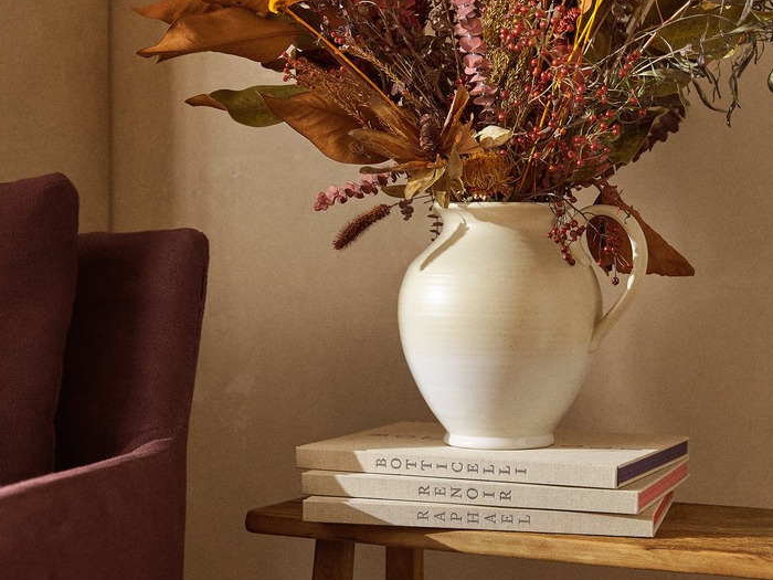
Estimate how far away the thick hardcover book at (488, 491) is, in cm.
110.9
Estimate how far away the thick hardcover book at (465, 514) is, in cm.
110.4
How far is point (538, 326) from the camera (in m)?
1.152
